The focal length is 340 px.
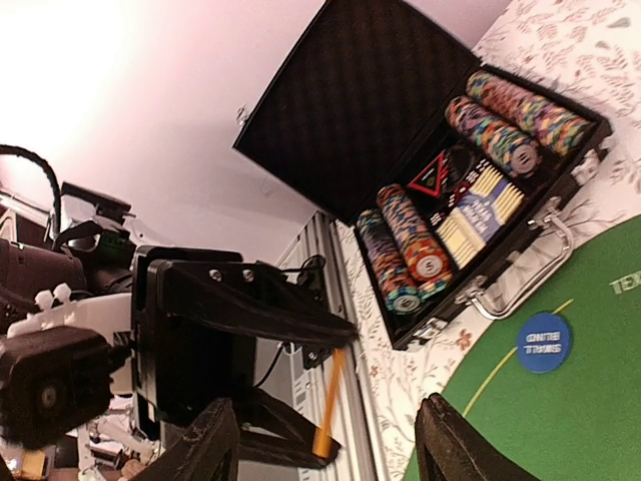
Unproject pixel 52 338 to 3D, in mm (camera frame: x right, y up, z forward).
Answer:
(-95, -35, 91)

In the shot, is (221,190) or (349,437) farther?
(221,190)

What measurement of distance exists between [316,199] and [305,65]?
0.189 metres

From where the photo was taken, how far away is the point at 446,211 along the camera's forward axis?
1.162 ft

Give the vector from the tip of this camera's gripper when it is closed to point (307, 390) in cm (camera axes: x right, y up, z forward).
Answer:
(-2.2, -17.3, 38.2)

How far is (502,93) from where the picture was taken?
0.979 feet

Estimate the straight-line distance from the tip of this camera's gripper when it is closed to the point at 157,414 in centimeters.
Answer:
9.2

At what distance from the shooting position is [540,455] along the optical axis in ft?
0.596

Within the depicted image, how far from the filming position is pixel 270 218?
2.283ft

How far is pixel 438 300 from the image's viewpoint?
29.8cm

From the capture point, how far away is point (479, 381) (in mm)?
260

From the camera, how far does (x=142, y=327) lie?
135mm

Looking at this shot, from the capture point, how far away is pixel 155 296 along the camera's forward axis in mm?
131

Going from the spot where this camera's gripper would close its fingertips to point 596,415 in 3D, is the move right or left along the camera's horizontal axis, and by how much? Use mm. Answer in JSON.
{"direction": "right", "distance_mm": 189}

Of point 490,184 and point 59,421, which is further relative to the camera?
point 490,184

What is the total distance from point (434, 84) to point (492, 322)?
29.7 centimetres

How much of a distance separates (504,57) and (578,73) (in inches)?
5.14

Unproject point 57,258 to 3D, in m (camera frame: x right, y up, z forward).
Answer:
(-0.158, -0.011, 0.161)

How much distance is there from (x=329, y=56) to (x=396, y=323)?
334mm

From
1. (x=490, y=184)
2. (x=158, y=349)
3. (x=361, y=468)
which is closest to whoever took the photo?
(x=158, y=349)

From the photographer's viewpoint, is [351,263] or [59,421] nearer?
[59,421]

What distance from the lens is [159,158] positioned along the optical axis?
1.879ft

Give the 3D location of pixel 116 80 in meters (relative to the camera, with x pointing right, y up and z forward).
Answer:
(-0.347, 0.268, 0.463)

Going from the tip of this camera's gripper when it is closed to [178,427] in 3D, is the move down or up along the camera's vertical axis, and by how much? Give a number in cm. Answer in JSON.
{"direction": "down", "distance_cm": 3.1}

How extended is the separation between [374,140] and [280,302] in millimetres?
339

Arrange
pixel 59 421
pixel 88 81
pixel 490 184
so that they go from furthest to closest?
pixel 88 81 → pixel 490 184 → pixel 59 421

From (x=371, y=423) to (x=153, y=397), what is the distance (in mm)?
292
